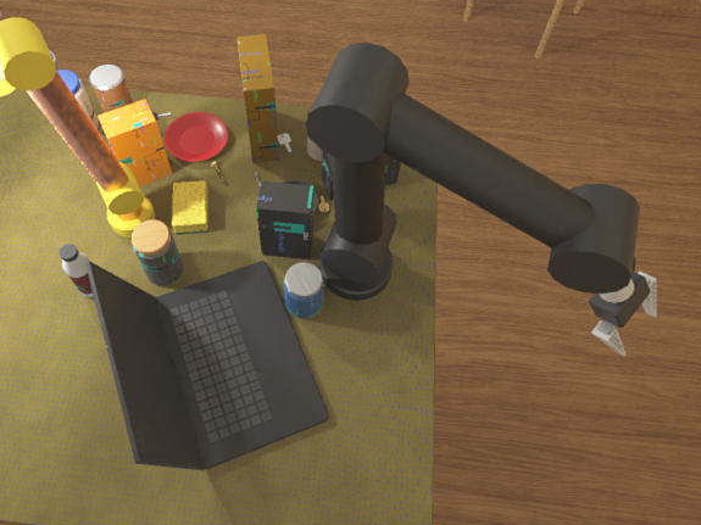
What's the distance from my viewpoint to the spot at (70, 269)? [millimetres]
1112
What's the distance from my viewpoint to the laptop @ (205, 367)? [millimetres]
1144
What's the distance from my viewpoint to the box @ (137, 141)? [millimetres]
1217
What's the distance from my viewpoint to the sponge @ (190, 207)? [millimetres]
1270
What's the distance from my viewpoint to the spot at (355, 520)? [millimetres]
1055
What's the distance from my viewpoint to the spot at (3, 67)? [millimetres]
823
